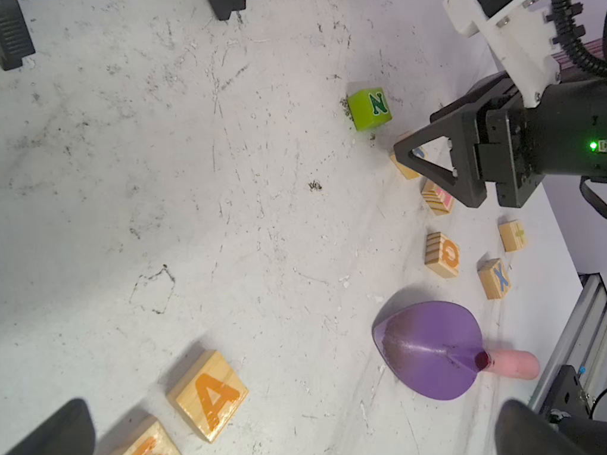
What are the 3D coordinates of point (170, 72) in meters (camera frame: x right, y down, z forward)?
(-0.084, -0.092, 0.244)

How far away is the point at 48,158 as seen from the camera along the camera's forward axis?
19.5 centimetres

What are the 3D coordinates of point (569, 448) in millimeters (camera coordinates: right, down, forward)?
(52, 40, 81)

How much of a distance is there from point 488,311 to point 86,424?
16.08 inches

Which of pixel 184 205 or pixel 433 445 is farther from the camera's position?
pixel 433 445

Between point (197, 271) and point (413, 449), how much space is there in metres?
0.211

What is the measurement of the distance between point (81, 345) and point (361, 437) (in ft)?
0.623

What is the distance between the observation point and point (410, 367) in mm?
317

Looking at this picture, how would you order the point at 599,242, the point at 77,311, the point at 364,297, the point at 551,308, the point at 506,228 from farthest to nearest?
the point at 599,242
the point at 551,308
the point at 506,228
the point at 364,297
the point at 77,311

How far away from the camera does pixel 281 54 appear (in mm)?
308

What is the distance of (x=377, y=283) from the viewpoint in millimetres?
325

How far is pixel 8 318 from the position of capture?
0.176 m

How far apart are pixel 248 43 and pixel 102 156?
5.43 inches

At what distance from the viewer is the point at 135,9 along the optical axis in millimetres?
237

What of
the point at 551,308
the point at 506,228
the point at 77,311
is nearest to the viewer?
the point at 77,311

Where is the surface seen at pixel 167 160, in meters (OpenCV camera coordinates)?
(-0.081, -0.038, 0.233)

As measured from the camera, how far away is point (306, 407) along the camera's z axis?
0.860ft

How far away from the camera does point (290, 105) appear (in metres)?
0.303

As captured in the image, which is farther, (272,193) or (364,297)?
(364,297)

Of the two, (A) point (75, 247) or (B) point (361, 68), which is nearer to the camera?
(A) point (75, 247)

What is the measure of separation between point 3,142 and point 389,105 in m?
0.310

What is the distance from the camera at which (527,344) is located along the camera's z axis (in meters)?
0.460

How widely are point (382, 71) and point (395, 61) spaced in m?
0.031
